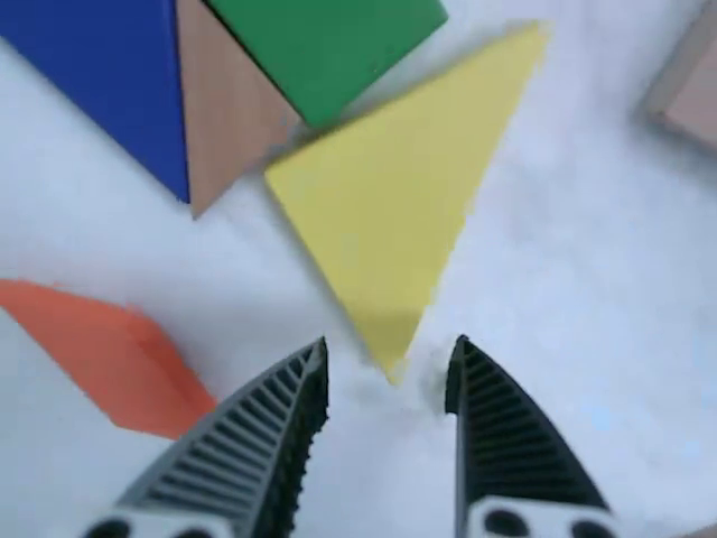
| the surface at (323, 465) camera distance | 18 cm |
| measured depth of the surface at (570, 405) | 18 cm |
| depth separation the surface at (191, 349) to the surface at (338, 478) | 3 cm |
